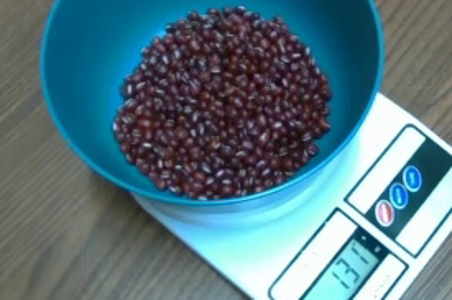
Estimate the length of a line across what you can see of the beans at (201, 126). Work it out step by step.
True size ≈ 12.0 cm
Edge pixels: (147, 175), (298, 41)
Size in the image = √((298 - 147)² + (175 - 41)²) = 202 px
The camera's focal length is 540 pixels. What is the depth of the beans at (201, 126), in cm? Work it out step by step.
Depth = focal length · true size / size in the image = 540 · 12.0 / 202 = 32.1 cm
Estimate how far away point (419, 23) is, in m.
0.382
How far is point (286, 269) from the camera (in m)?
0.309
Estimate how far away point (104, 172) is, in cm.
23.7
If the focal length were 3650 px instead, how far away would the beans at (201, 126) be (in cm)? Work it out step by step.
Depth = focal length · true size / size in the image = 3650 · 12.0 / 202 = 216.8 cm
